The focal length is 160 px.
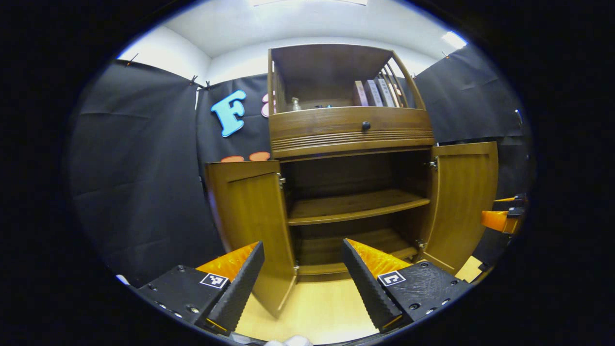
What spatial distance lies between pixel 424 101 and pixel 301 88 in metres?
1.00

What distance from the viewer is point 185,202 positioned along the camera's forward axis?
2.061 ft

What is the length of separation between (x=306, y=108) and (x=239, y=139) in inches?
17.22

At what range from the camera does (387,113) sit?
0.40m

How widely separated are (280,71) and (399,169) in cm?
80.5

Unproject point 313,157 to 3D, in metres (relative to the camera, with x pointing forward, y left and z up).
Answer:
(0.416, -0.016, 0.046)

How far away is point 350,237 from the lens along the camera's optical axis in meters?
0.74

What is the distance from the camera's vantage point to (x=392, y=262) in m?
0.08

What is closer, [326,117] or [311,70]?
[326,117]

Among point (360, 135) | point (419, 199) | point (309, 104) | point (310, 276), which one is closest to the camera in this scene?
point (360, 135)

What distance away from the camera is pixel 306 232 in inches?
30.44

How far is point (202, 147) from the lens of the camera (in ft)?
2.58

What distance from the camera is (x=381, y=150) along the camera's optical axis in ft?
1.35

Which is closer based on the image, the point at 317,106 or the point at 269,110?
the point at 269,110

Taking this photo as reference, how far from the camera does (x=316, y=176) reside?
0.77m

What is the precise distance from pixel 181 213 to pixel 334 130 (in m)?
0.84

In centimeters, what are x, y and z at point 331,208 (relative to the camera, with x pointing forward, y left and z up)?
(52.9, -8.4, -14.3)

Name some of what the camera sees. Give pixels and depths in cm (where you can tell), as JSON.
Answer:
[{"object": "shelf", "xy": [354, 206], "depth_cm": 52.1}, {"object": "cabinet", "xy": [352, 139], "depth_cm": 40.8}, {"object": "pale floor", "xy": [315, 309]}, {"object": "dark knob", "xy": [366, 125], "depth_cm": 39.3}]
